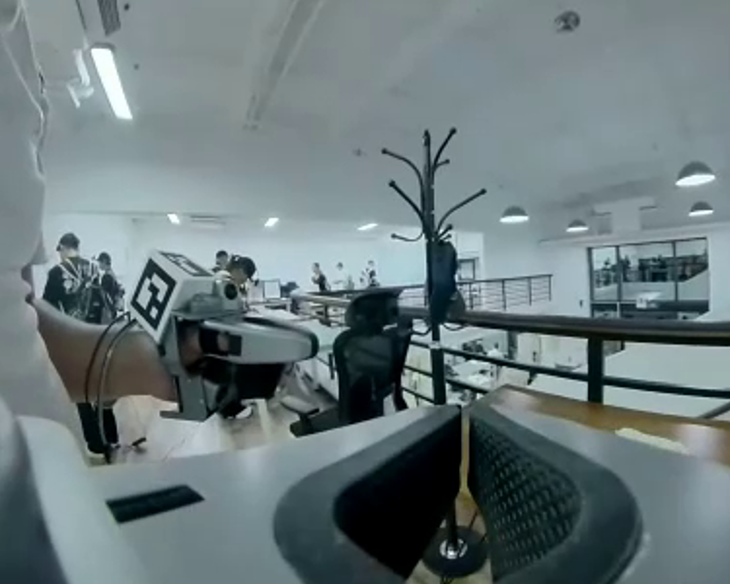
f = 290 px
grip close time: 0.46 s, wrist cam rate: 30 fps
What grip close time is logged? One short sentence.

The logged grip close time is 0.46 s.

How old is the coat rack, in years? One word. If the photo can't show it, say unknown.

Unknown

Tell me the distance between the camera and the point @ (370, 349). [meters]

1.38

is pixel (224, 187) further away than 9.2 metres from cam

no

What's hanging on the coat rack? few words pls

a dark bag or garment

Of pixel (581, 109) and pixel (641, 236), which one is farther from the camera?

pixel (641, 236)

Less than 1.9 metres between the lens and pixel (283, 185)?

no

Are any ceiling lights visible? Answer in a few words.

Yes, several are visible

